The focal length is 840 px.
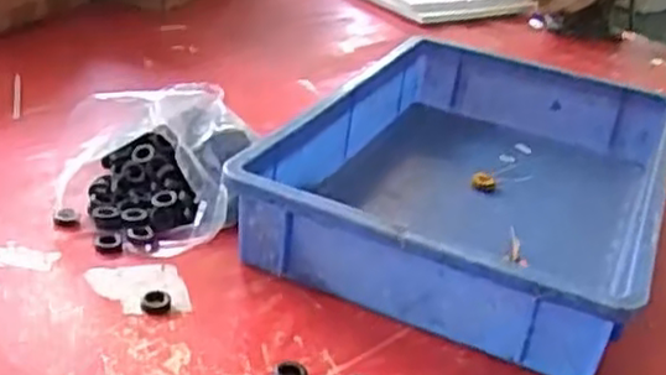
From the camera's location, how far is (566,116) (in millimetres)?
888

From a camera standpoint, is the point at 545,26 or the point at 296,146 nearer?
the point at 296,146

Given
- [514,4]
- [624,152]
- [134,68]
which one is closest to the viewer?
[624,152]

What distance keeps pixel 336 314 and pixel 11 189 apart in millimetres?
294

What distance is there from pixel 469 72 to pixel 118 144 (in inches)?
16.30

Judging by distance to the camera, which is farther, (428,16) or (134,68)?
(428,16)

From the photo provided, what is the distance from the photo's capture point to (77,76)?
95.0cm

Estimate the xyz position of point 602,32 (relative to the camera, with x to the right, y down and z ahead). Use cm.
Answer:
(42.4, -24.4, 133.1)

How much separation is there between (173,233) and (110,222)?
5.3 cm

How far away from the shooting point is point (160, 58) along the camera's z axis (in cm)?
101.0

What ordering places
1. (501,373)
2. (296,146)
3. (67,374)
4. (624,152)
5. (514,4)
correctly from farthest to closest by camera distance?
(514,4)
(624,152)
(296,146)
(501,373)
(67,374)

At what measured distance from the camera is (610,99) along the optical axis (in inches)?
34.43

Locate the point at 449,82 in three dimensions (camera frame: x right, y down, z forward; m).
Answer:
(0.129, -0.116, 0.927)

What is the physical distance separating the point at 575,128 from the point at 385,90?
0.682ft

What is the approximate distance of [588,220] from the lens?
0.755m

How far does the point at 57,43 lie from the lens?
3.289 ft

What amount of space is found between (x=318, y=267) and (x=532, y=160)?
34.9 cm

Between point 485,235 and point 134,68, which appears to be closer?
point 485,235

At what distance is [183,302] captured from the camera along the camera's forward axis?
0.572 meters

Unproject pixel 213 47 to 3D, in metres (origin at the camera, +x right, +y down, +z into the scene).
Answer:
(-0.158, -0.185, 1.094)

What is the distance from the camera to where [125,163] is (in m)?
0.686

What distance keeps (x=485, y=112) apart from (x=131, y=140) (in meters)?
0.414

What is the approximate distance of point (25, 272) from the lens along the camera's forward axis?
58.0 cm
